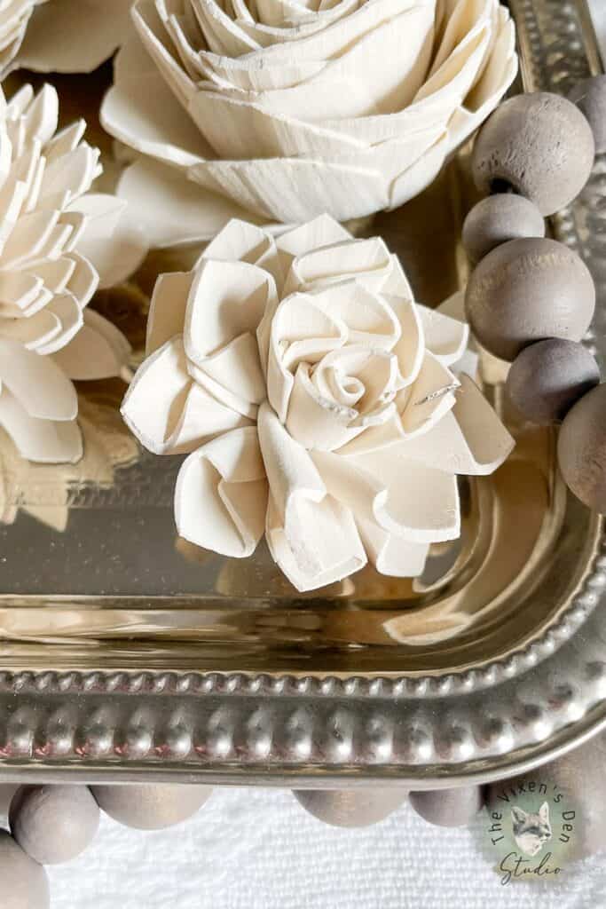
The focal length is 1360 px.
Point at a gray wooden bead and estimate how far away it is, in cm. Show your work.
Position in the image: (529, 296)
Edges: (467, 316), (591, 275)
Apparent size = √((591 - 467)² + (316 - 275)²) = 131 px
Real size ≈ 2.1 cm
Depth = focal length · real size / apparent size = 1360 · 2.1 / 131 = 21.8 cm
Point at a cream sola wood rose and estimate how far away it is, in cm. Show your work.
Position in the image: (310, 404)
Edges: (187, 272), (438, 540)
Apparent size = √((438 - 187)² + (540 - 272)²) = 367 px
Real size ≈ 5.5 cm
Depth = focal length · real size / apparent size = 1360 · 5.5 / 367 = 20.4 cm
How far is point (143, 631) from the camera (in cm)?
22.6
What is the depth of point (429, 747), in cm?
20.5
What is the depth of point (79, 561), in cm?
23.0
